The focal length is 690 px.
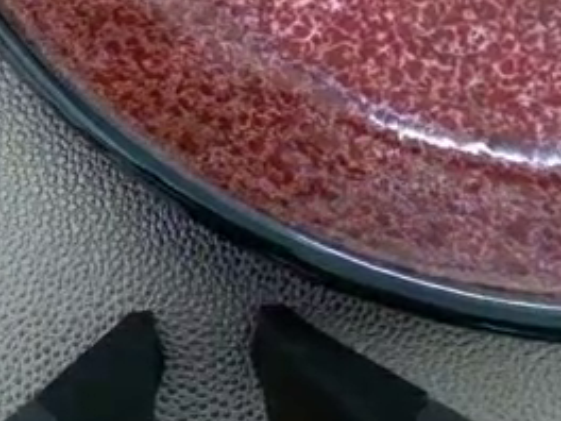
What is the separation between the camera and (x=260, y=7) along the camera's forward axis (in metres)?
0.109

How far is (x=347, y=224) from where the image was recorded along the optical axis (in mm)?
99

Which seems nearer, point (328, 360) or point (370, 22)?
point (328, 360)

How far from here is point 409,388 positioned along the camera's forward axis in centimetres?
8.2

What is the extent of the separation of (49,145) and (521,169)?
0.071 meters

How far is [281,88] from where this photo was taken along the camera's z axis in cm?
10.7

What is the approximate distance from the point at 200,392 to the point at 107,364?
2.1 cm

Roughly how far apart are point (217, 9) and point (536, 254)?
2.31 inches

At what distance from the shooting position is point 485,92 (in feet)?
0.370

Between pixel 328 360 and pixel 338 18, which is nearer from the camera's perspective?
pixel 328 360

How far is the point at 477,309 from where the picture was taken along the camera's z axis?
3.72 inches

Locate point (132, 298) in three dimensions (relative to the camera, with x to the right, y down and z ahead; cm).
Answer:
(-2.2, 1.3, 10.1)

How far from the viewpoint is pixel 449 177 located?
10.8cm

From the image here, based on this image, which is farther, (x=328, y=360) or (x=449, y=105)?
(x=449, y=105)

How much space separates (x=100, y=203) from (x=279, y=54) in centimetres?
3.6

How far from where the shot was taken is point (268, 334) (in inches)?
4.00

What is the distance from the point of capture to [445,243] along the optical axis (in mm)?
102

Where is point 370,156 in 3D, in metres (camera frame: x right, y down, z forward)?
(0.013, -0.008, 0.106)

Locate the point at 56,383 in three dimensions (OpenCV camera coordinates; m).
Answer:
(-0.026, 0.020, 0.075)

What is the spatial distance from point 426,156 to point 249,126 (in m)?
0.027

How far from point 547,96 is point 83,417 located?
0.085m
